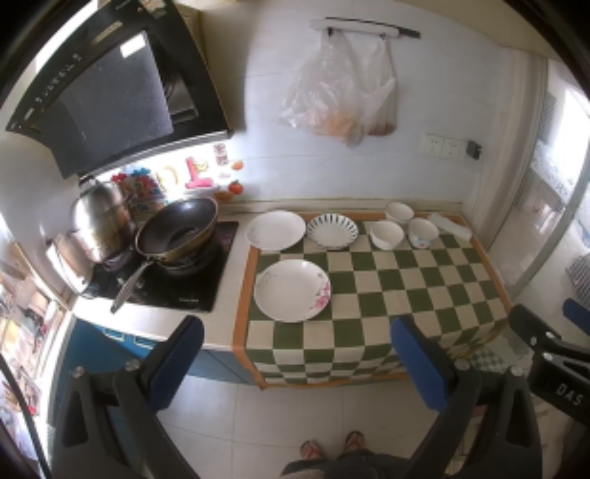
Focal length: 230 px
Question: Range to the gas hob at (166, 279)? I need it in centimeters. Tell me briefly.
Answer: It's about 66.8 centimeters away.

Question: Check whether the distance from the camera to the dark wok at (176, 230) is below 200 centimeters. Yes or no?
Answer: Yes

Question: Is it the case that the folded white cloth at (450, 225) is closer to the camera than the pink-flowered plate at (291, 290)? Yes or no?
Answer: No

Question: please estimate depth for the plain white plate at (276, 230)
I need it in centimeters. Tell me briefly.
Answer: That's 81.0 centimeters.

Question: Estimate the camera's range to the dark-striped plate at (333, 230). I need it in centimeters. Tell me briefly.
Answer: Close to 79.2 centimeters.

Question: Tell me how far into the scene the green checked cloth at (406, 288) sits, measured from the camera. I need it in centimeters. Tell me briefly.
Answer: It's about 60.2 centimeters away.

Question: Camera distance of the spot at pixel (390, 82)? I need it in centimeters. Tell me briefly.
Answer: Depth: 42.5 centimeters.

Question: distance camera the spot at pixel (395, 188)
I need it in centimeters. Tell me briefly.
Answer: 81.1 centimeters.

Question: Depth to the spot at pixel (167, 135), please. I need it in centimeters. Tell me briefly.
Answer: Maybe 57.1 centimeters.

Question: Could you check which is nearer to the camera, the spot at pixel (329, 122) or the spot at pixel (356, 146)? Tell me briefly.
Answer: The spot at pixel (329, 122) is closer to the camera.

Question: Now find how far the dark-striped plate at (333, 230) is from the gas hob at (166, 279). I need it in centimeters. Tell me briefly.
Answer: It's about 60.6 centimeters.

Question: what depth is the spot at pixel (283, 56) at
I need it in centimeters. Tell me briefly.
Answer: It's 47.9 centimeters away.

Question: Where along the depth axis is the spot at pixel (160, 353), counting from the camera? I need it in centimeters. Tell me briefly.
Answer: Looks like 7.6 centimeters.

